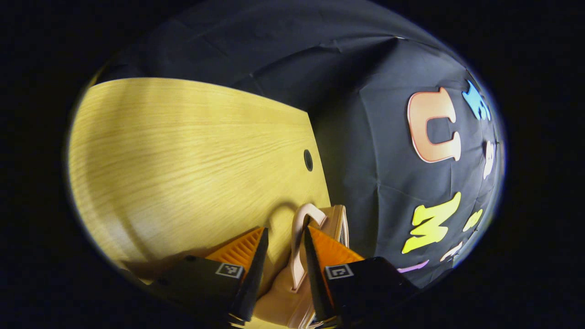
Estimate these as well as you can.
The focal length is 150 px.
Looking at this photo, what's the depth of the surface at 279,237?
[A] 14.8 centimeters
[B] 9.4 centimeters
A

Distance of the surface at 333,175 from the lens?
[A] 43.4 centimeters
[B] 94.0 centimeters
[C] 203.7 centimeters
A

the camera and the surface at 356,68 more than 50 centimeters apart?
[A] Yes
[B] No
B

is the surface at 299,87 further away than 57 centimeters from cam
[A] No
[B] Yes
A

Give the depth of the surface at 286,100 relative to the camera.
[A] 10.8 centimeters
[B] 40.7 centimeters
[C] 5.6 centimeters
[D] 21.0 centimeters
B

